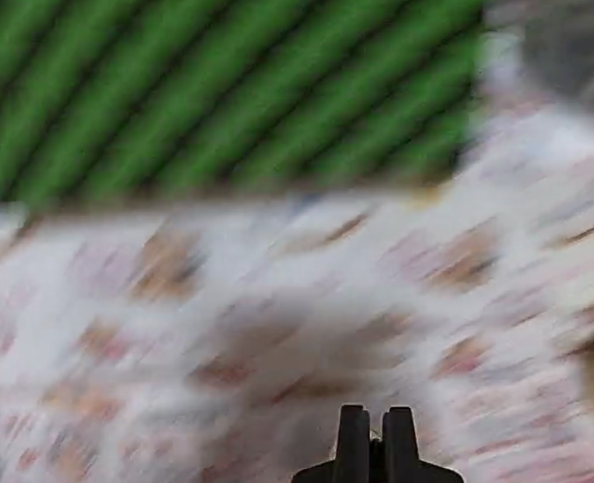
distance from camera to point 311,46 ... 6.2 inches
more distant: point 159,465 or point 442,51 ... point 159,465
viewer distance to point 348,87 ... 6.5 inches
